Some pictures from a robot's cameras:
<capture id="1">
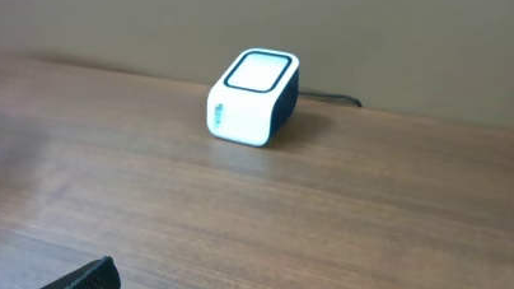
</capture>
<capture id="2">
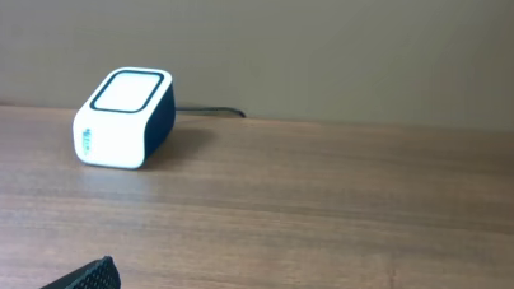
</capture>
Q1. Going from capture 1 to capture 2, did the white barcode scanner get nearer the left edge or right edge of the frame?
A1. Left edge.

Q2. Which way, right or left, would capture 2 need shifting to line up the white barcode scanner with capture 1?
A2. Right.

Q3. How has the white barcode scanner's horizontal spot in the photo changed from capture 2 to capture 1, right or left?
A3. Right.

